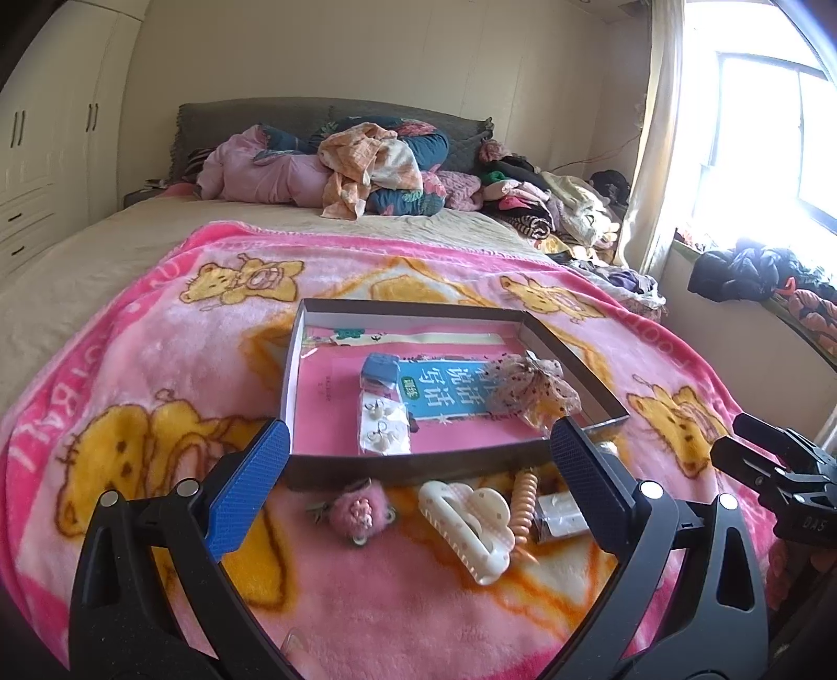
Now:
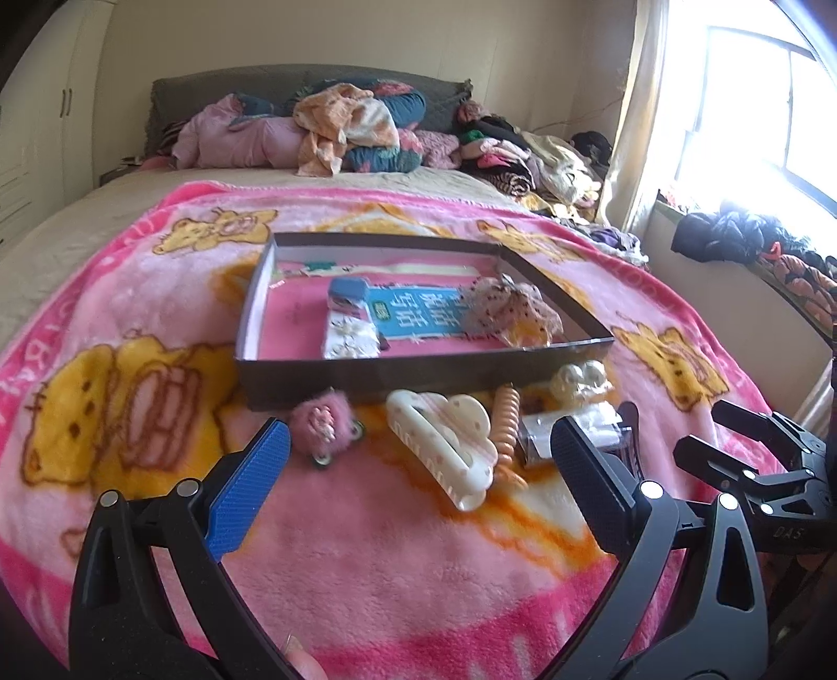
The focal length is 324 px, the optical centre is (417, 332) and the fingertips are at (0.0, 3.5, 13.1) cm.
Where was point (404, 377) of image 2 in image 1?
[434, 467]
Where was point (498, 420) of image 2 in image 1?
[516, 505]
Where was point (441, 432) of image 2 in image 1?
[466, 520]
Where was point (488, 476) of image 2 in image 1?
[505, 561]
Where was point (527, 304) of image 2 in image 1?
[549, 384]
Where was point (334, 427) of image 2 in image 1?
[372, 516]
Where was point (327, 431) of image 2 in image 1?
[366, 520]
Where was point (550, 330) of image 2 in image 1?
[569, 408]
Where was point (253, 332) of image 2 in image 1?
[290, 412]
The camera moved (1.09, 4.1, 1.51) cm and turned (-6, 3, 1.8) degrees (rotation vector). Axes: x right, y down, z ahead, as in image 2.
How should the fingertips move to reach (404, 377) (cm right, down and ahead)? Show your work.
In image 1: (434, 467)
Lens distortion: too large to triangulate
Estimated depth ≈ 19.5 cm
Right of the camera = (x − centre x) × depth / focal length = (404 − 417) × 19.5 / 324 = -0.8 cm
Down from the camera = (y − centre y) × depth / focal length = (377 − 332) × 19.5 / 324 = 2.7 cm
From the fingertips = (right, down, depth) − fingertips = (-0.8, 2.7, 19.5) − (0.0, 3.5, 13.1) = (-0.8, -0.8, 6.4) cm
If I closed now, would that point be between the fingertips? no
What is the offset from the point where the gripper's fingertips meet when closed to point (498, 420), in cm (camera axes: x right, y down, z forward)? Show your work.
In image 1: (516, 505)
Lens distortion: too large to triangulate
Estimated depth ≈ 19.0 cm
Right of the camera ≈ 5.0 cm
Down from the camera ≈ 5.4 cm
From the fingertips = (right, down, depth) − fingertips = (5.0, 5.4, 19.0) − (0.0, 3.5, 13.1) = (5.0, 1.9, 5.9) cm
If I closed now, would that point be between the fingertips? no
